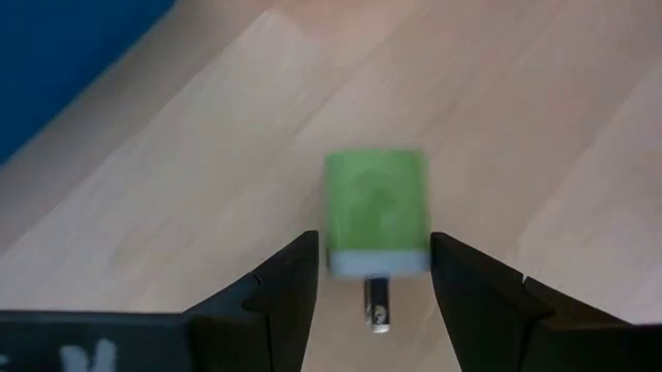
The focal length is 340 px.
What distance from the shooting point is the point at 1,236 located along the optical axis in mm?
123

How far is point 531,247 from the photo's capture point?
0.134m

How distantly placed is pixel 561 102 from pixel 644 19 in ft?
0.203

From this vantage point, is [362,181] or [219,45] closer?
[362,181]

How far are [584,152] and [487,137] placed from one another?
0.043m

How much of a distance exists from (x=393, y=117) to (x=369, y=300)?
7.4cm

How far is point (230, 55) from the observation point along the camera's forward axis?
14.1 centimetres

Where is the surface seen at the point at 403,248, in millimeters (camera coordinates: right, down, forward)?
(21, 18, 100)

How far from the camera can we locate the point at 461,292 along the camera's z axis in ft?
0.264

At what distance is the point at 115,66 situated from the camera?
0.450ft

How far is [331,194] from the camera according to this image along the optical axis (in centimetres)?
10.6

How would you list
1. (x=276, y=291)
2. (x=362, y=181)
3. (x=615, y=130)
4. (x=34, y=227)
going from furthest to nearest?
(x=615, y=130), (x=34, y=227), (x=362, y=181), (x=276, y=291)

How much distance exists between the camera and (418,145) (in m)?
0.139

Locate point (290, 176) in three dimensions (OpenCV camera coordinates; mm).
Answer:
(-17, -5, 134)

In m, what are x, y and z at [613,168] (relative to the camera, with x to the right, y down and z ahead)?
(0.120, -0.009, 0.142)

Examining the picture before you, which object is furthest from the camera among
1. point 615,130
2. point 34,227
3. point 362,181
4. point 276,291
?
point 615,130

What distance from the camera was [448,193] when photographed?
136 millimetres

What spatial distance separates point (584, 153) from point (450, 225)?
69mm

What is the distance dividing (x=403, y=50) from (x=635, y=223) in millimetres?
122

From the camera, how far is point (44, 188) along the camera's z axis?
127 mm

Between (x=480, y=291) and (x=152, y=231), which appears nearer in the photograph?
(x=480, y=291)

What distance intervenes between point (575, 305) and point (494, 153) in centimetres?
9.0

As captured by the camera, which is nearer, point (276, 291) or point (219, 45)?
point (276, 291)
